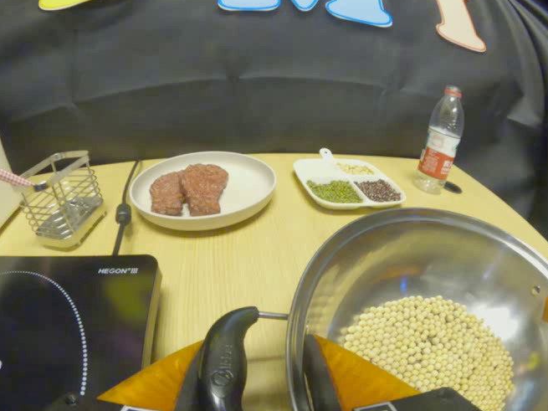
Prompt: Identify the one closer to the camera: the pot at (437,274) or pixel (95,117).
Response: pot at (437,274)

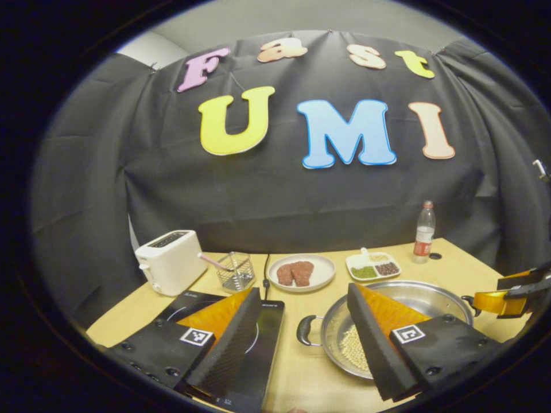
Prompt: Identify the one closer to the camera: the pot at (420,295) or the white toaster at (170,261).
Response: pot

